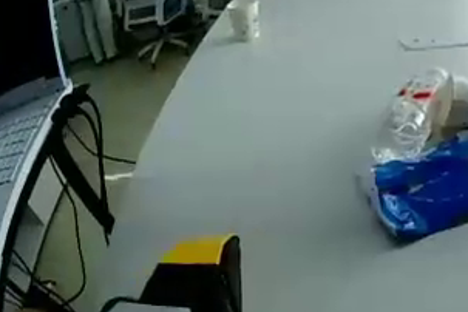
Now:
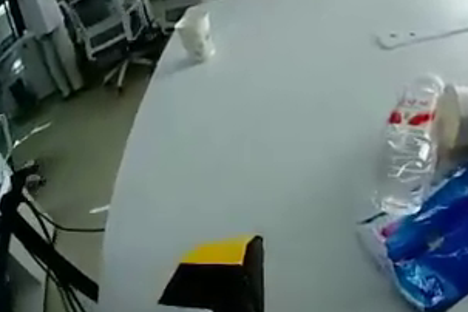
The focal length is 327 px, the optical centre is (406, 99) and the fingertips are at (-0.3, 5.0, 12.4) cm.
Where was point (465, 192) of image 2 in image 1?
[446, 153]
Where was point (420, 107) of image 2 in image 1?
[423, 88]
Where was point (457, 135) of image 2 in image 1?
[449, 115]
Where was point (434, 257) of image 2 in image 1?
[414, 198]
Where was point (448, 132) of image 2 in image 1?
[443, 112]
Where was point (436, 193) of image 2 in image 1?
[425, 156]
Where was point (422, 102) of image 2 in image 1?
[426, 85]
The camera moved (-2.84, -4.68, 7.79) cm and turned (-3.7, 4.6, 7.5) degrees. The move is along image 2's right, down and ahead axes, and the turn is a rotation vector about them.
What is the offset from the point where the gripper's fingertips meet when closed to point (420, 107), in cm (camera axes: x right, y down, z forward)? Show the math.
In image 1: (423, 88)
Lens distortion: small
With the camera's turn undone = (423, 88) rotated by (3.7, -4.6, -7.5) degrees = (394, 66)
Parallax in y = 66 - 107 = -41 px
Pixels from centre = 66 - 99 = -33 px
Depth = (focal length * move down - pixels from centre * move ahead) / parallax = (327 * (-4.68) - (-33) * 7.79) / (-41) = (-1530.36 - (-257.07)) / (-41) = -1273.29 / (-41) = 31.1 cm
Right of the camera = (x - centre x) * depth / focal length = (420 - 406) * 31.1 / 327 = 1.3 cm
Down from the camera = (y - centre y) * depth / focal length = (107 - 99) * 31.1 / 327 = 0.8 cm
From the fingertips = (right, down, depth) - fingertips = (1.3, 0.8, 31.1) - (-0.3, 5.0, 12.4) = (1.6, -4.2, 18.7) cm
Would closing now pinch that exact spot? no
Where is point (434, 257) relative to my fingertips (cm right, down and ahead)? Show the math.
In image 1: (414, 198)
Lens distortion: too large to triangulate
Depth ≈ 23.0 cm
Right of the camera ≈ 2.2 cm
Down from the camera ≈ 12.1 cm
From the fingertips = (right, down, depth) - fingertips = (2.2, 12.1, 23.0) - (-0.3, 5.0, 12.4) = (2.5, 7.1, 10.6) cm
Would closing now pinch that exact spot? no
